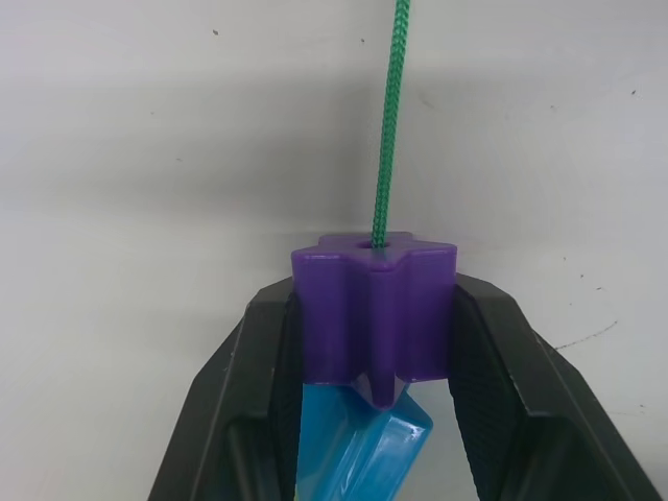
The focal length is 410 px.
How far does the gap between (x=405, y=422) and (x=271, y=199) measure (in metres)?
0.06

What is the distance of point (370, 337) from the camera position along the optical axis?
0.253ft

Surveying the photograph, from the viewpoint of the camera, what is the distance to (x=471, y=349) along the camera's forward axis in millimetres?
71

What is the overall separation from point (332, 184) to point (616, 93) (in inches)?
2.73

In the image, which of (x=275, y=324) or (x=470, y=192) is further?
(x=470, y=192)

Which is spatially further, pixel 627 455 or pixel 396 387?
pixel 396 387

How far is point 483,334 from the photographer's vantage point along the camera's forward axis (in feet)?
0.22

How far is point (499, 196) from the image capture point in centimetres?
10.1

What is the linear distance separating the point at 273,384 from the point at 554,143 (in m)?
0.09

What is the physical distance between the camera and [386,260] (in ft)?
0.25

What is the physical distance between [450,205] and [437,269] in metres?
0.03

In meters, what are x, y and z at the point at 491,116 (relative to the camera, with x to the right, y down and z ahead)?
(0.037, -0.032, 0.097)

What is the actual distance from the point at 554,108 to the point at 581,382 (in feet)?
0.21

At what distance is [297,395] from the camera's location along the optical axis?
0.08 metres

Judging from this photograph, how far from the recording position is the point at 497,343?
0.07 metres

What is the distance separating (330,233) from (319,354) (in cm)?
3.2

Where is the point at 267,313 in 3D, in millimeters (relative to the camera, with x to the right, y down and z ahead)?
(-12, 11, 73)

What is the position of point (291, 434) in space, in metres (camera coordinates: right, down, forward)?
(-0.007, 0.032, 0.072)

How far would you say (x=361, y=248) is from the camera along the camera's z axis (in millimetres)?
86

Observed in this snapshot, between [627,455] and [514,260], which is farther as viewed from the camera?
[514,260]

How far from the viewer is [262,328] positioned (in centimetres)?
7.0
